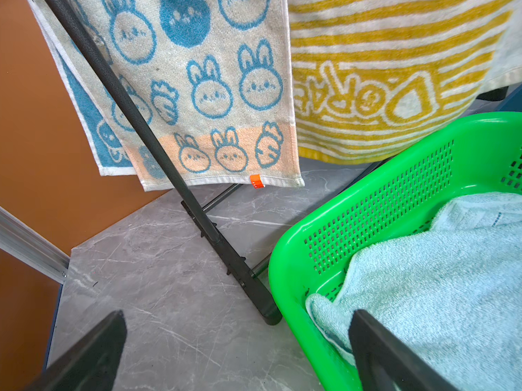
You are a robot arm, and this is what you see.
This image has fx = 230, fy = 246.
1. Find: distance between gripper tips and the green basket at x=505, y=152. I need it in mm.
422
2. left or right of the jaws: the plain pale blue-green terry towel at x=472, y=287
right
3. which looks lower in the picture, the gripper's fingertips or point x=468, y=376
point x=468, y=376
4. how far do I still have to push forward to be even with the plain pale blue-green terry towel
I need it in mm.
99
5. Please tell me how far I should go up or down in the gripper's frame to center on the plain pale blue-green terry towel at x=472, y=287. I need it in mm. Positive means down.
92
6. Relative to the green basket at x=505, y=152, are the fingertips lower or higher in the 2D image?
lower
